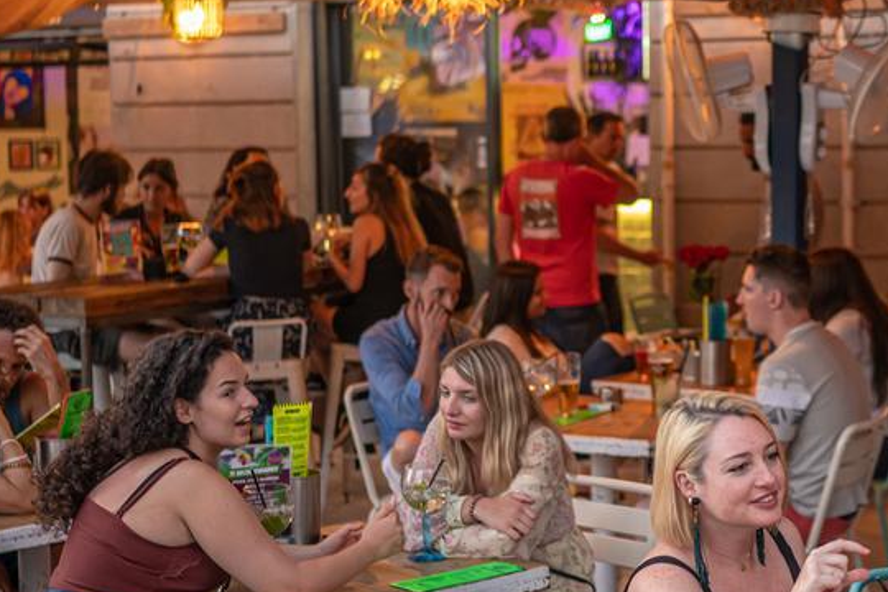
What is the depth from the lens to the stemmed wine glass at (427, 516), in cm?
409.0
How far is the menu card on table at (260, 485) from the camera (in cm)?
427.7
